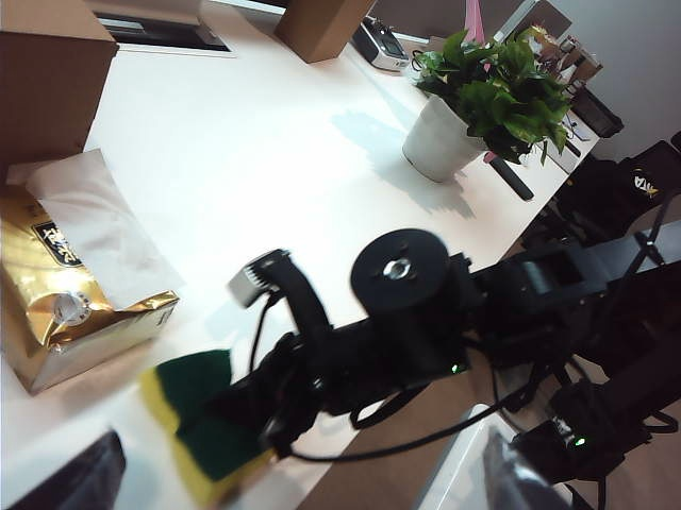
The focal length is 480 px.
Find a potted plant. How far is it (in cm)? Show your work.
Pixel: (458, 128)
Edge pixels: (427, 104), (562, 114)
Size in the image = √((562 − 427)² + (114 − 104)²) = 135 px
Actual size ≈ 23.4 cm
Depth = focal length × actual size / size in the image = 480 × 23.4 / 135 = 83.2 cm
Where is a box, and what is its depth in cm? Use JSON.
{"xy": [44, 73], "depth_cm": 30.3}
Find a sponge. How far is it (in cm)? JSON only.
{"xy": [208, 424], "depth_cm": 35.8}
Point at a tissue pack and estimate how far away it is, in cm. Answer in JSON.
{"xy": [73, 308], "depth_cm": 30.8}
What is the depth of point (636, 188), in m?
2.716
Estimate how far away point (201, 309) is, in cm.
44.3
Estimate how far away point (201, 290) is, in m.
0.456
